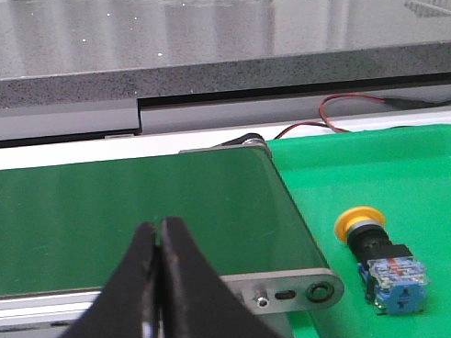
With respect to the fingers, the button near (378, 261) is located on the right.
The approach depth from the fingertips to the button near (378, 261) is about 129 mm.
